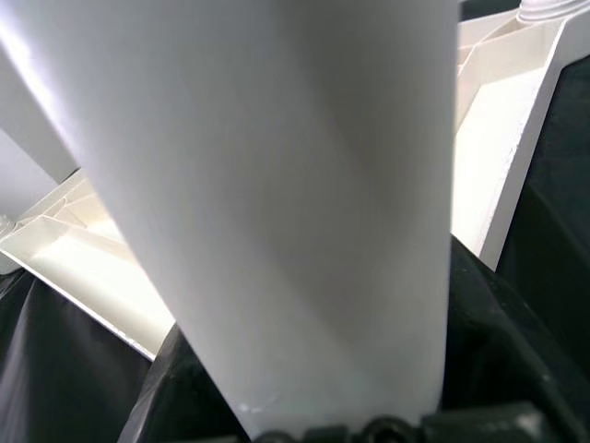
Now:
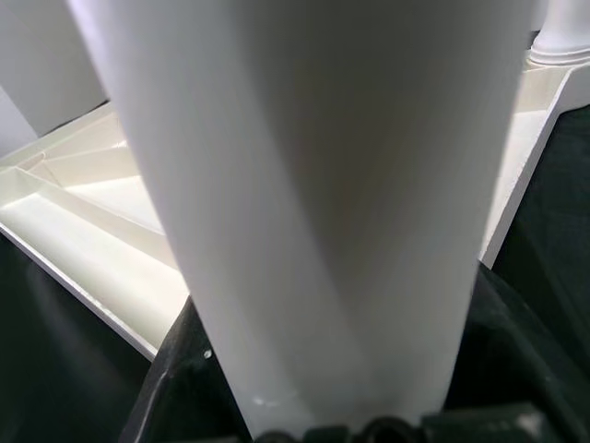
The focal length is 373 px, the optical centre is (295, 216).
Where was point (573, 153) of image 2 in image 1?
[570, 99]
